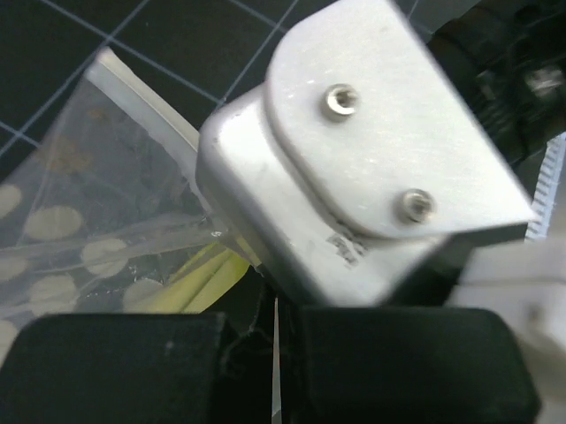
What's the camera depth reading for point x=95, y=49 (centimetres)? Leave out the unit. 28.4
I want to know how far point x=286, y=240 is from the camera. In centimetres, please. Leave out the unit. 5.4
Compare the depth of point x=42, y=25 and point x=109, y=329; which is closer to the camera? point x=109, y=329
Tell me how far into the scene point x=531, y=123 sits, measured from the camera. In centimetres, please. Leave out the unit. 11.2
